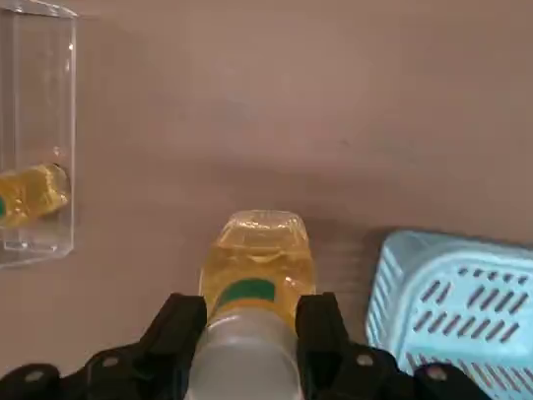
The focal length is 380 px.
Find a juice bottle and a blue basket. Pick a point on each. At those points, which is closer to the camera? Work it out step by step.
Juice bottle: at (10, 199), depth: about 40.5 cm
Blue basket: at (500, 312), depth: about 54.7 cm
Compare the depths: 40.5 < 54.7
Closer: juice bottle
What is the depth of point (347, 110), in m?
0.492
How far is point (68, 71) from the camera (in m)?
0.479
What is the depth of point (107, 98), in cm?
48.5
